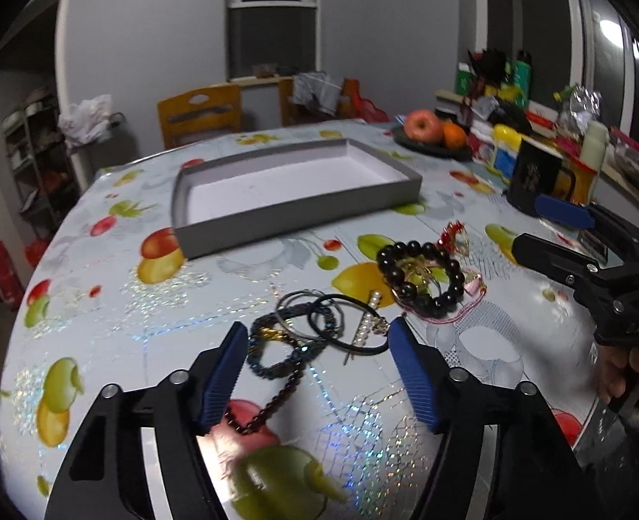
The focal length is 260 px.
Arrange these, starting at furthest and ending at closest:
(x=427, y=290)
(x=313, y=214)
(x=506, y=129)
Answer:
(x=506, y=129) > (x=313, y=214) > (x=427, y=290)

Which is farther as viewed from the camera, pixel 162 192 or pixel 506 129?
pixel 506 129

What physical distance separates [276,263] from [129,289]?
0.15m

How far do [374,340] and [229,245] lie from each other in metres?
0.16

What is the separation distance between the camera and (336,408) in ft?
0.44

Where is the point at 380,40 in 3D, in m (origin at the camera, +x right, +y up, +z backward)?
(0.367, 1.309, -1.106)

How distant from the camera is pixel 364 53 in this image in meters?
1.17

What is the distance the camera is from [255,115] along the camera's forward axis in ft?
4.01

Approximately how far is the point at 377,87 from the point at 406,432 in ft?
5.60

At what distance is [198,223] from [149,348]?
11.6cm

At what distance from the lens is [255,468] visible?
10.4 centimetres

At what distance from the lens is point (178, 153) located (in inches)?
20.55

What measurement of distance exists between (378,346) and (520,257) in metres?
0.11

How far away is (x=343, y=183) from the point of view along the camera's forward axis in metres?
0.36

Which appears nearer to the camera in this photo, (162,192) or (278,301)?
(278,301)

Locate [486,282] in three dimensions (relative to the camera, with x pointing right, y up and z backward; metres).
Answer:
(0.159, -0.021, -0.211)

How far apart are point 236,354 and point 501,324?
0.20m

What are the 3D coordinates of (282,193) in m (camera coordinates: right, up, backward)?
(-0.048, 0.088, -0.333)

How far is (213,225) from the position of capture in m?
0.22

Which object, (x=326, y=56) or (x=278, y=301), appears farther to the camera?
(x=326, y=56)

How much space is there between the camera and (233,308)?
192 millimetres

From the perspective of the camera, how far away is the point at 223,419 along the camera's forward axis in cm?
12.5

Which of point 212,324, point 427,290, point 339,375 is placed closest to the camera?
point 339,375
